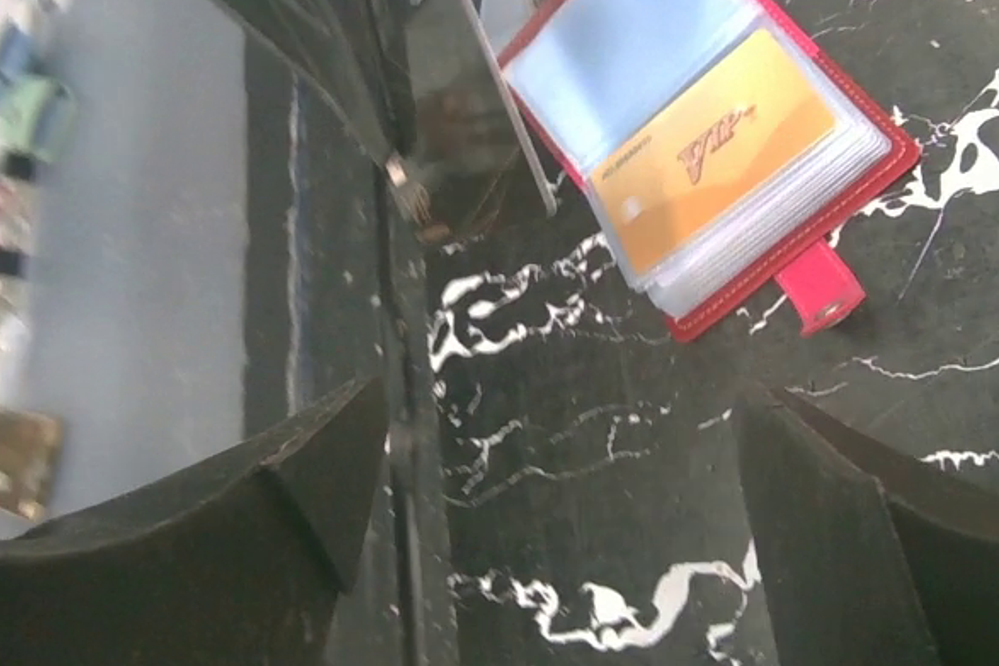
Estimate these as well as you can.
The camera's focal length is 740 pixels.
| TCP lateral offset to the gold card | 67 mm to the right |
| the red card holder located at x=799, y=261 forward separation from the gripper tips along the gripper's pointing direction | 91 mm |
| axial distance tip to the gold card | 132 mm |
